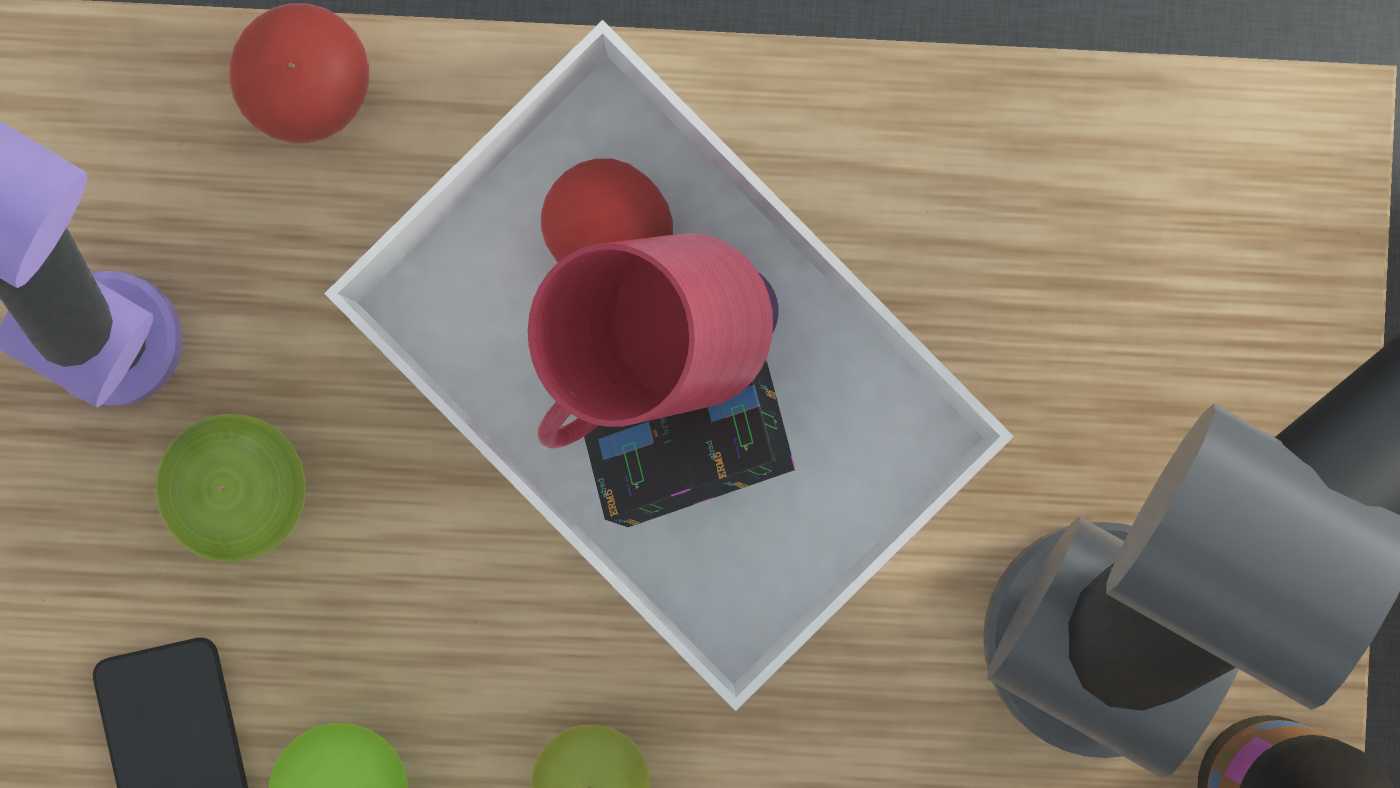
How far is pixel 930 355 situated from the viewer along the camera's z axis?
1979mm

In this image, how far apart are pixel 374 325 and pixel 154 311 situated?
12.4cm

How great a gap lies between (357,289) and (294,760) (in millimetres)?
251

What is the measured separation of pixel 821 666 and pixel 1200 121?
0.361m

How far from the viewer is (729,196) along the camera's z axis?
2098 millimetres

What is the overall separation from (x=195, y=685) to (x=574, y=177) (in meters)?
0.344

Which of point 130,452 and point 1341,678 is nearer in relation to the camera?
point 1341,678

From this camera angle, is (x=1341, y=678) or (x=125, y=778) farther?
(x=125, y=778)

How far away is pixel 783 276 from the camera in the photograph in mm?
2097

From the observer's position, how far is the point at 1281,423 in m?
2.099

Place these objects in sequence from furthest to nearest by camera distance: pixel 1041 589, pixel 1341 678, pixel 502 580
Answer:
pixel 502 580 > pixel 1041 589 > pixel 1341 678

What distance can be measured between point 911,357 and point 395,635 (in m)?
0.319

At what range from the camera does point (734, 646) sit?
6.868 feet

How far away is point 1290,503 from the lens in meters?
1.660

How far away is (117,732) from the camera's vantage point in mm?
2087

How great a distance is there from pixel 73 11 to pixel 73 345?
299 mm

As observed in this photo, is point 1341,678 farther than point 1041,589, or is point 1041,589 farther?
point 1041,589

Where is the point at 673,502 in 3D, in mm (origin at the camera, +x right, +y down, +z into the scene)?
(-14, 57, 2018)

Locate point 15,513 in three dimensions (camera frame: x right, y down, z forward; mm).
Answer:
(-371, 65, 2097)

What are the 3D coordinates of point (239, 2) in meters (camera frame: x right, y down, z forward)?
(-0.325, -0.276, 2.725)

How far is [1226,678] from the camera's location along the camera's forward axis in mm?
1940

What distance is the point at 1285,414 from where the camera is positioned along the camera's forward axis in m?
2.099

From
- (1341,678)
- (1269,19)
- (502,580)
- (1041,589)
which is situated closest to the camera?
(1341,678)
